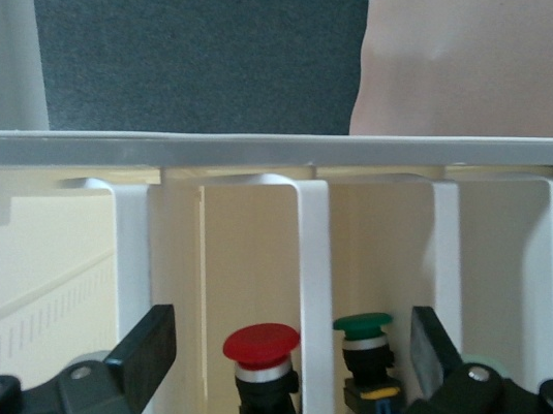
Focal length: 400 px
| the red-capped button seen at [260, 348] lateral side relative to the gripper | Left. |
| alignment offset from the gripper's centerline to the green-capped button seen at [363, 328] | Right 4 centimeters; down 4 centimeters. |
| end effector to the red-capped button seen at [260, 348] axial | 4 centimeters. |
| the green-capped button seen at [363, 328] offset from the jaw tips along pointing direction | 7 centimeters. |
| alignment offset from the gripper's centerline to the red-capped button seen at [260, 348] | Left 2 centimeters; down 3 centimeters. |
